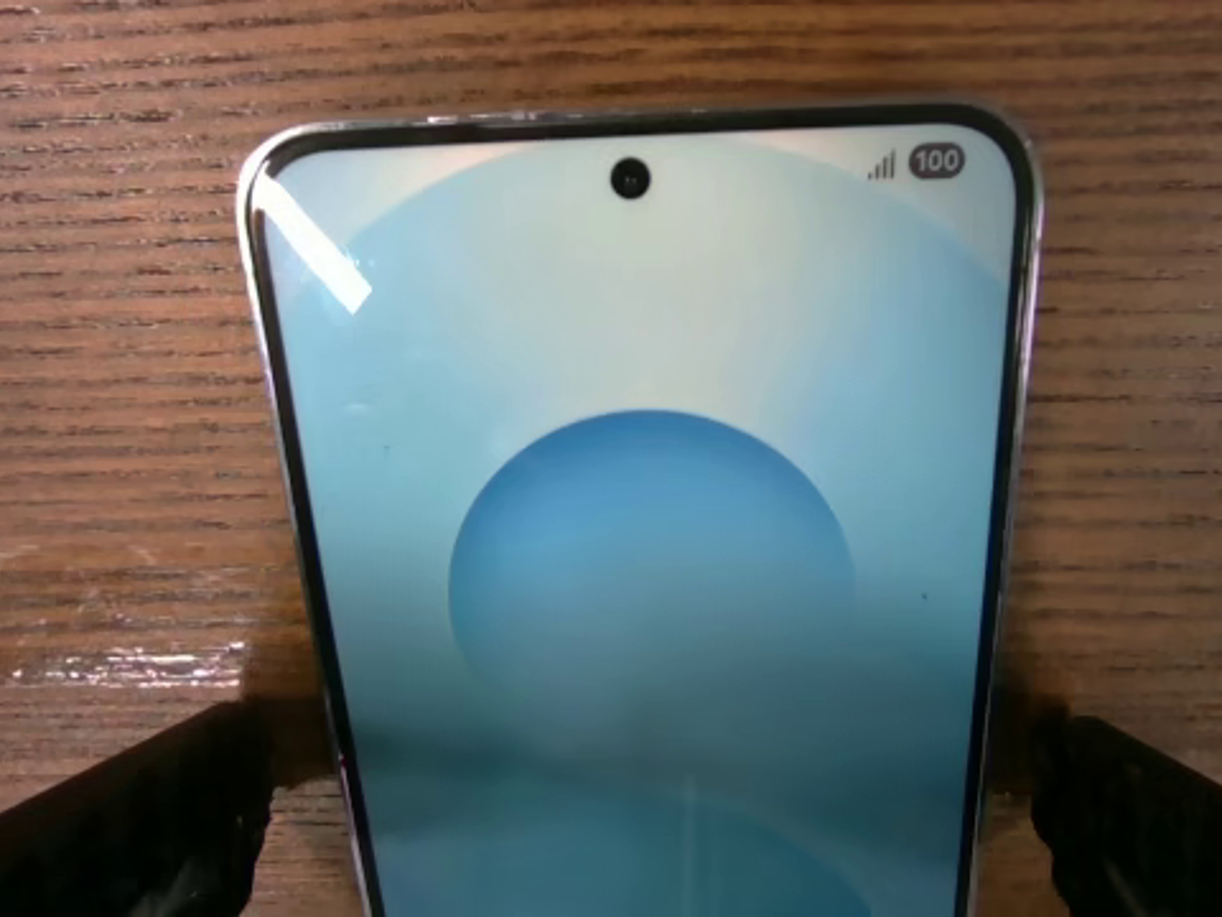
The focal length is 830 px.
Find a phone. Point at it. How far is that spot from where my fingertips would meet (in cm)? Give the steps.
Where the fingertips would meet: pixel (660, 753), depth ≈ 9.5 cm
Phone: pixel (647, 329), depth ≈ 7.5 cm
Ahead = object depth − fingertip depth = 7.5 − 9.5 = -2.0 cm
Right of the fingertips ≈ -0.1 cm
Down from the fingertips ≈ -4.6 cm
Straight-line distance = √(ahead² + right² + down²) = √((-2.0)² + (-0.1)² + (-4.6)²) = 5.0 cm
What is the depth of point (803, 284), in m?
0.074
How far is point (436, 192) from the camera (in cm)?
7.2
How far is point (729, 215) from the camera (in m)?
0.072
